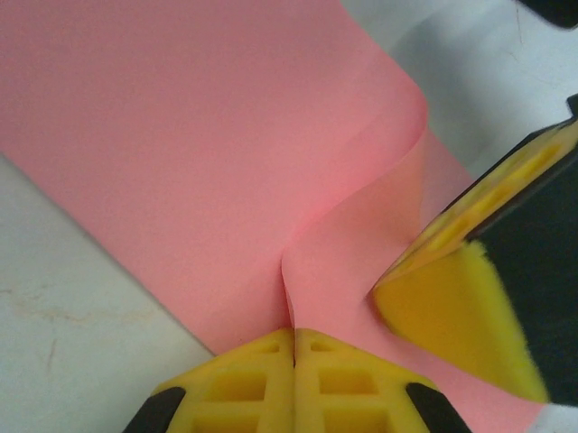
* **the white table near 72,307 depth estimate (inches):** 3.0
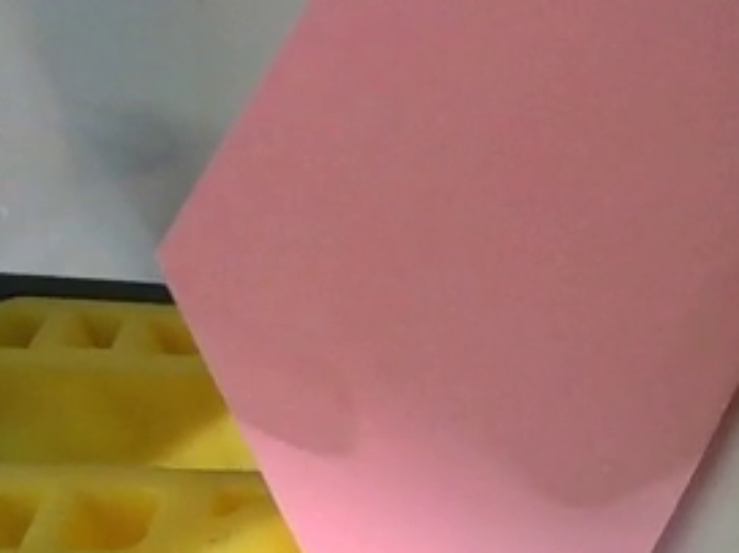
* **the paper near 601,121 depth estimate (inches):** 3.6
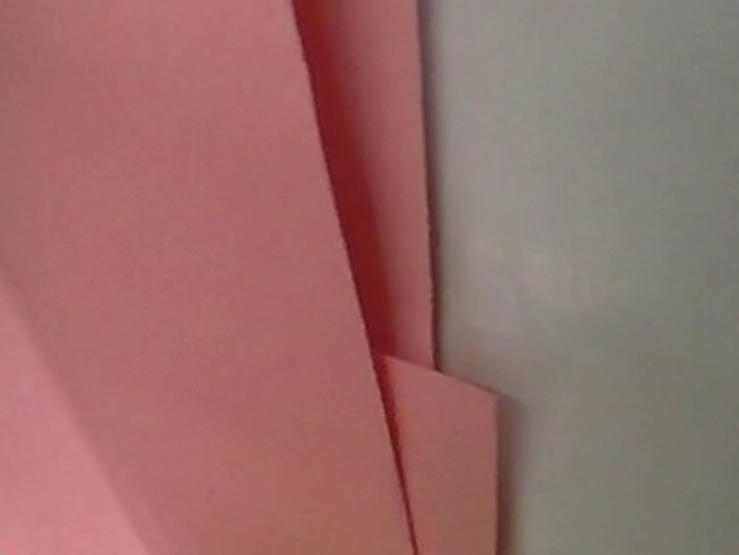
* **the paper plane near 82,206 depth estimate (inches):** 3.1
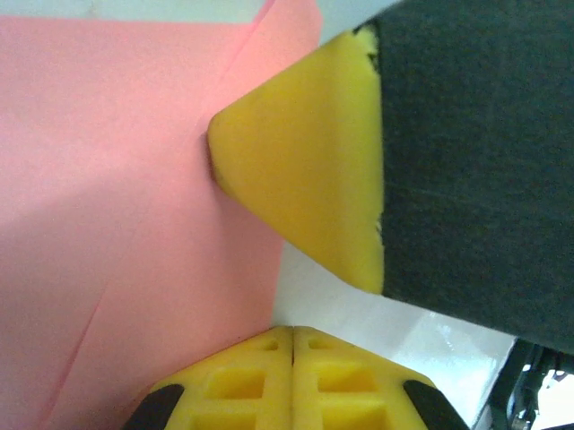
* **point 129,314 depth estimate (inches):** 2.6
